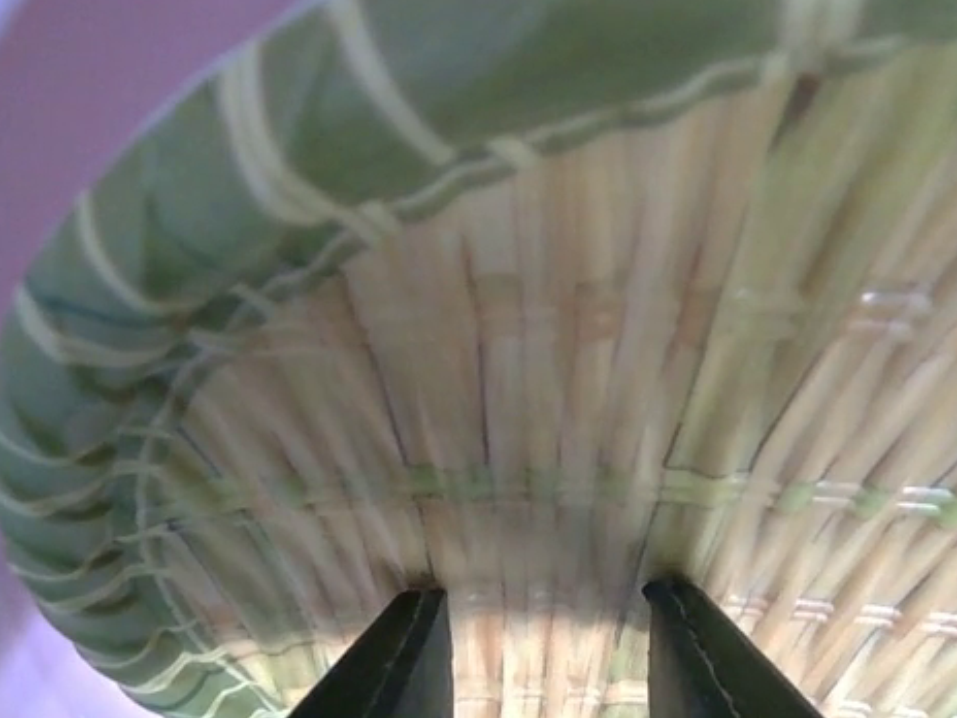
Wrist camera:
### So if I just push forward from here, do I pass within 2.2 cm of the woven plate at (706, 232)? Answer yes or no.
no

